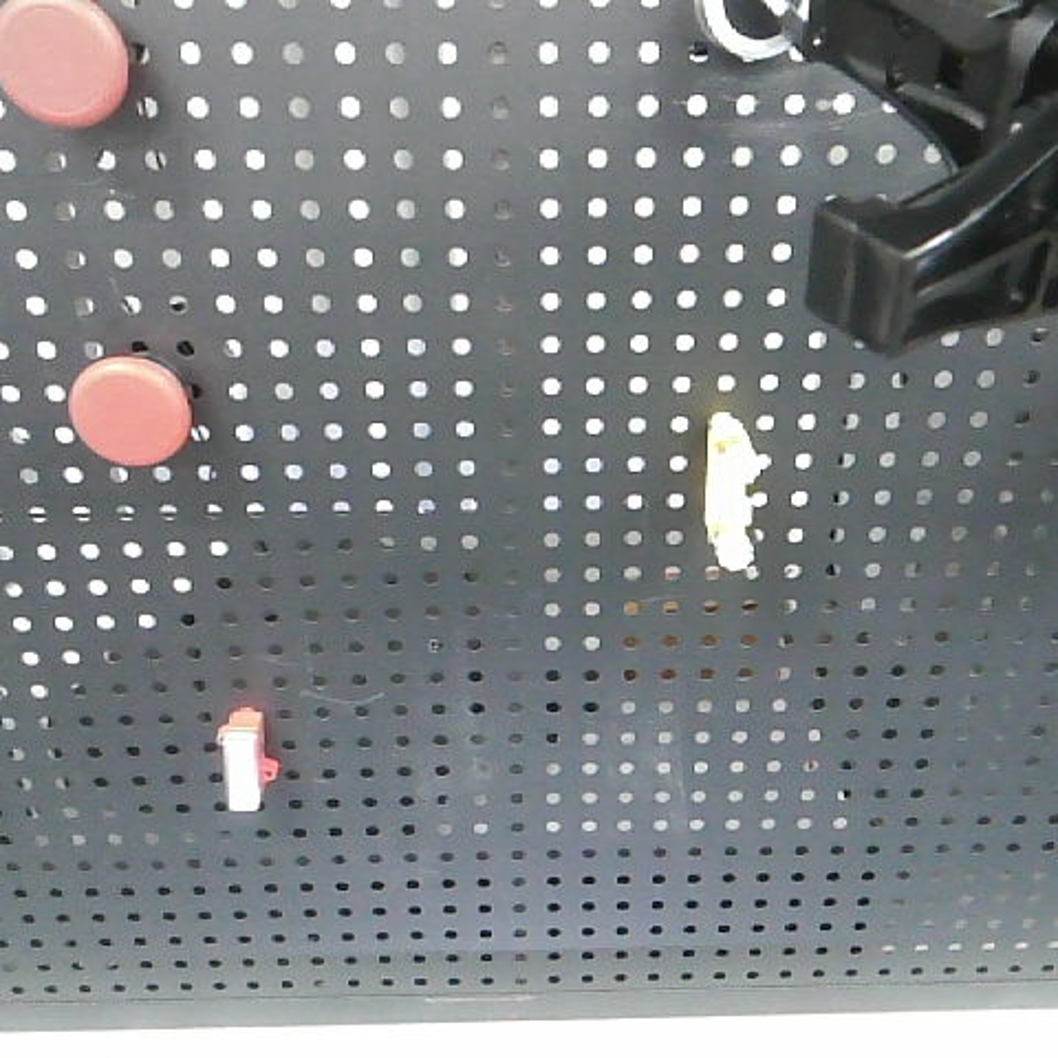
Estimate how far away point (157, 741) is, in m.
0.453
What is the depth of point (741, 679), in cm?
44.6
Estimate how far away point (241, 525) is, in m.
0.408
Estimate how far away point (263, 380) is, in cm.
38.3
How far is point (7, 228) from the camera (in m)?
0.358
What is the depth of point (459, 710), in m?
0.451
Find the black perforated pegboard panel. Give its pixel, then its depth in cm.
(366, 505), 40.8 cm
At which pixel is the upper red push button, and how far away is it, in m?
(62, 62), 0.317 m
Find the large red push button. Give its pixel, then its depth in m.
(131, 411), 0.364 m
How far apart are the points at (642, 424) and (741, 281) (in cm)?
6.2
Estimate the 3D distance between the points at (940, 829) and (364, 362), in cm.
32.4
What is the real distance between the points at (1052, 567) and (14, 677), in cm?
41.8
